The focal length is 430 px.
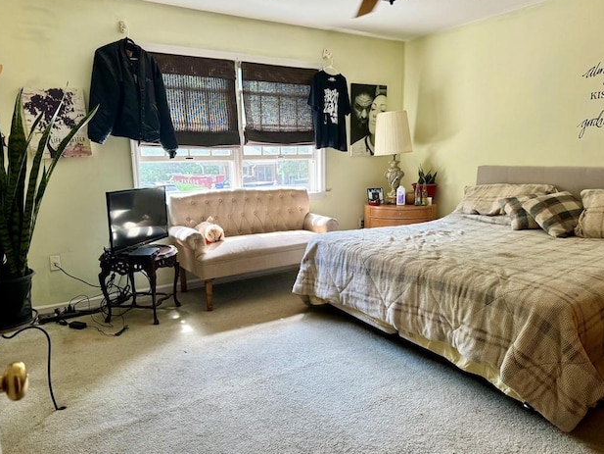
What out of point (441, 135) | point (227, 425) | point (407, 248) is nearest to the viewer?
point (227, 425)

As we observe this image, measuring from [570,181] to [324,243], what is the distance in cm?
217

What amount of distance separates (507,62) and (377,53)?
4.75ft

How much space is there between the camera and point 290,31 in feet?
14.2

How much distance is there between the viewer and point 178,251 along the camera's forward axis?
147 inches

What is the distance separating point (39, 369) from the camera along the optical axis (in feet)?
8.22

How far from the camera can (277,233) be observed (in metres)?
3.95

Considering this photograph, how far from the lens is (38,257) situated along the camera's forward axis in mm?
3327

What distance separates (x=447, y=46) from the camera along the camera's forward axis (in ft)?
14.9

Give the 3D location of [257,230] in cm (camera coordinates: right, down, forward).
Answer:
(-43, 4, 419)

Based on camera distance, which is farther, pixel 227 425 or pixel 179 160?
pixel 179 160

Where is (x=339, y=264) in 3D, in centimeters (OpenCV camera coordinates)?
(26, 26, 297)

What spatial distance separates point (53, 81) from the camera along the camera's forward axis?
3256 mm

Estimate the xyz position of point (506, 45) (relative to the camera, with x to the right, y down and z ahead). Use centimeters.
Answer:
(193, -170, 402)

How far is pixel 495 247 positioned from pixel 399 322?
2.77ft

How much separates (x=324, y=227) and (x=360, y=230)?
82 cm

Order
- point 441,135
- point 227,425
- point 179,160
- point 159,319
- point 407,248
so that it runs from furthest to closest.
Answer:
point 441,135
point 179,160
point 159,319
point 407,248
point 227,425

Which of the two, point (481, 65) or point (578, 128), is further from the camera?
point (481, 65)

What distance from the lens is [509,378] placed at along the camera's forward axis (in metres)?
1.86

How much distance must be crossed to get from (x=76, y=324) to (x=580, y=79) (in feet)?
14.5

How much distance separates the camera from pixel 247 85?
162 inches

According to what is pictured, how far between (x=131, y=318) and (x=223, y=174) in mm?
1626

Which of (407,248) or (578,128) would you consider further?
(578,128)
